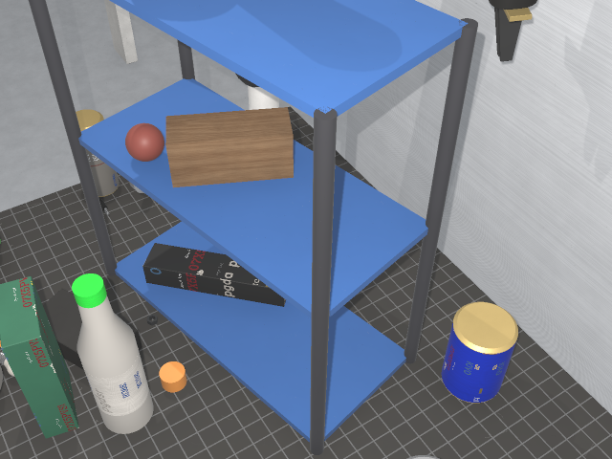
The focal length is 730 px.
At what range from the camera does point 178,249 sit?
100.6cm

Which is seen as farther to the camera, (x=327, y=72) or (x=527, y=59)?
(x=527, y=59)

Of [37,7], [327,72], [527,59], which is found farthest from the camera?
[527,59]

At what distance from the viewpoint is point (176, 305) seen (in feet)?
3.22

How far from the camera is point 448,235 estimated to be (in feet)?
4.22

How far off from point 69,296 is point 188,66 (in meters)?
0.34

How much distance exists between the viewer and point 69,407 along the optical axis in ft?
2.73

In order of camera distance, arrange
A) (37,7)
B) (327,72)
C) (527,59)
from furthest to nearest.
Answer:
(527,59) > (37,7) > (327,72)

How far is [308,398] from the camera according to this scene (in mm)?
881

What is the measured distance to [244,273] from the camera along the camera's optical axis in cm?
97.4

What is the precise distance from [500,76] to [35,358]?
697 millimetres

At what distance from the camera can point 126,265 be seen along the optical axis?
3.388ft

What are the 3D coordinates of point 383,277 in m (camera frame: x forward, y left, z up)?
(1.029, -0.110, -0.068)

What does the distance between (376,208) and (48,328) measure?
38.8 centimetres

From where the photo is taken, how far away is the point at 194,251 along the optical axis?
3.288 feet

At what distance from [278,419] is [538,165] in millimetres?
498

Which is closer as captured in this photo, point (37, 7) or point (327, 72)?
point (327, 72)

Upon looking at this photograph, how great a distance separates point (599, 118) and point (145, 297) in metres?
0.63

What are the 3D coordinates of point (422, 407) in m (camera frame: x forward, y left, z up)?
(0.882, -0.140, -0.215)

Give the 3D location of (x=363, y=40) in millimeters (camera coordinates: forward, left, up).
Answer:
(579, -46, 149)

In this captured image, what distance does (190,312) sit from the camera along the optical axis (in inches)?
38.34

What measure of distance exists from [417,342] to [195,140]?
36.7cm
